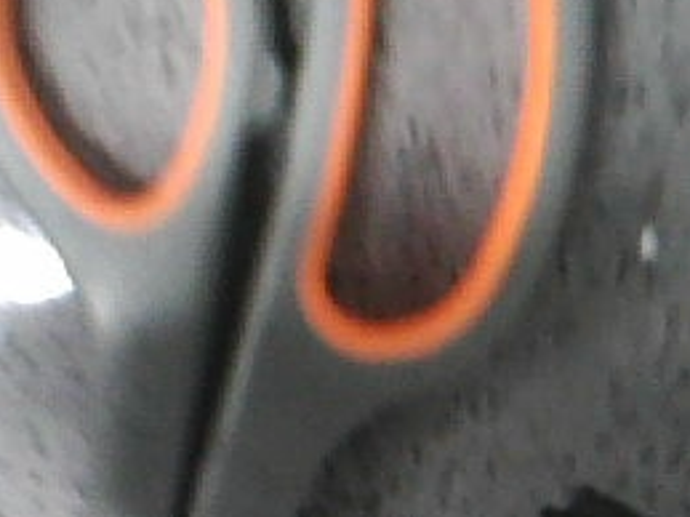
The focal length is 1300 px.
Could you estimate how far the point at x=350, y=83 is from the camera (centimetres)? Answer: Around 15.8 centimetres.
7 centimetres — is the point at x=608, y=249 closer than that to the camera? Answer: no
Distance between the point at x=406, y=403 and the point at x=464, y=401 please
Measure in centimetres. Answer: I'd say 0.8 centimetres.
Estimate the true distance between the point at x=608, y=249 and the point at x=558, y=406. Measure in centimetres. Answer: Around 2.1 centimetres, point to point.
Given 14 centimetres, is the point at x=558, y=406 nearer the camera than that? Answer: no
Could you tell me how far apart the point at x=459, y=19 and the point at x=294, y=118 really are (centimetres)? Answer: They're about 2.5 centimetres apart.
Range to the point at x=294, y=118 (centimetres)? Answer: The depth is 16.0 centimetres.
